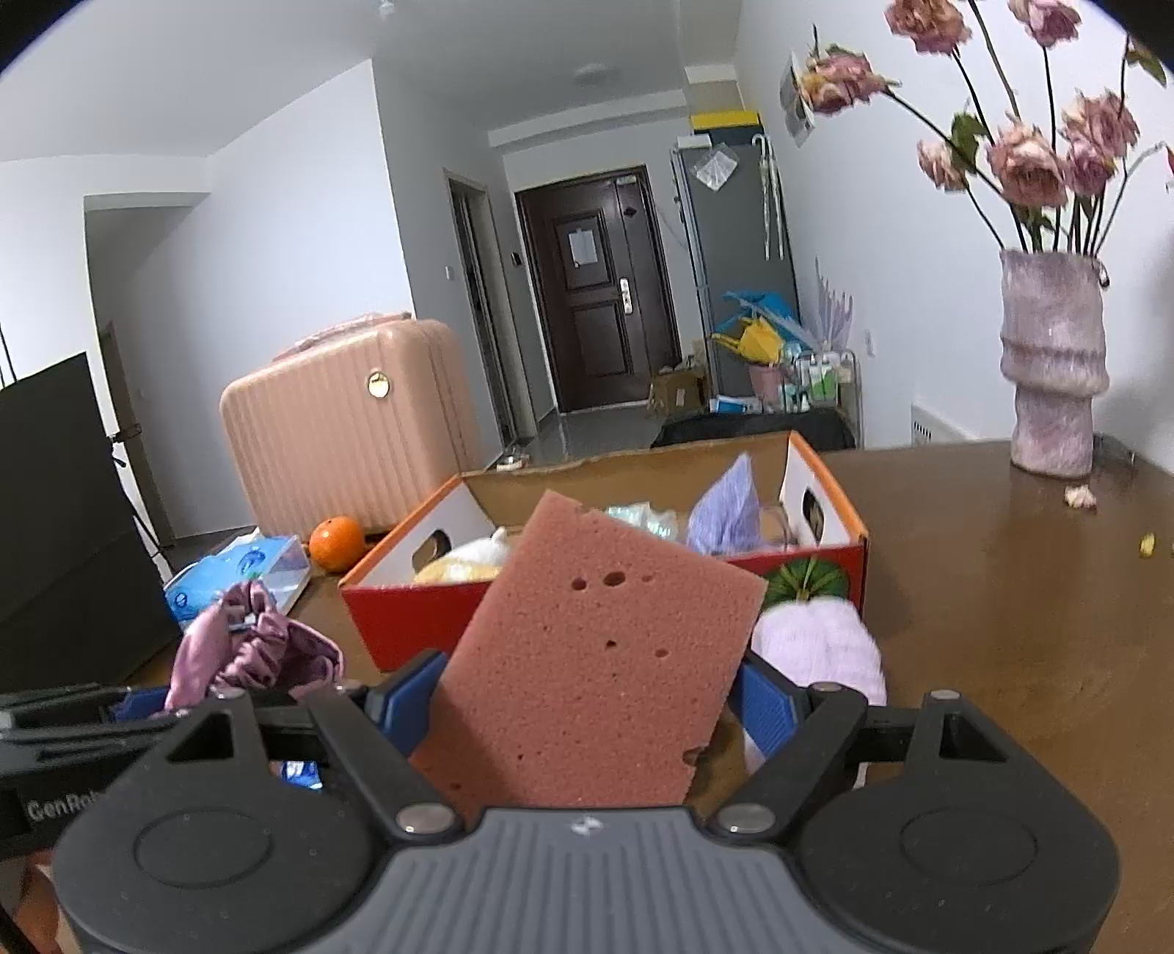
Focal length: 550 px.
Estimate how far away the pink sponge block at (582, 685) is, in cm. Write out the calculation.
Physical span ~ 6.3 cm
Edges: (461, 635), (711, 738)
Apparent span = sqrt((711 - 461)**2 + (738 - 635)**2) = 270 px
Distance from the camera = focal length * physical span / apparent span = 550 * 6.3 / 270 = 12.8 cm
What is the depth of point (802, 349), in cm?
212.4
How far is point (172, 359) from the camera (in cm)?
286.0
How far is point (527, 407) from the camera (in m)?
3.959
